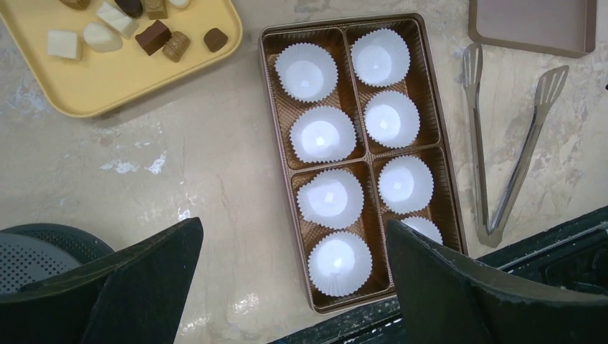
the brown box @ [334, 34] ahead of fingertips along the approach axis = 0.282 m
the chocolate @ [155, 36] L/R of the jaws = left
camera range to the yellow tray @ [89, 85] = 0.337 m
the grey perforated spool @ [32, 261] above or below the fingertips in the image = below
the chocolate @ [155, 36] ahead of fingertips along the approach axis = 0.249 m
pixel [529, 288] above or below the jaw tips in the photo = below
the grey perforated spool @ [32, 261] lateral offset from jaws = 0.245 m left
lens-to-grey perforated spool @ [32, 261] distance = 0.280 m
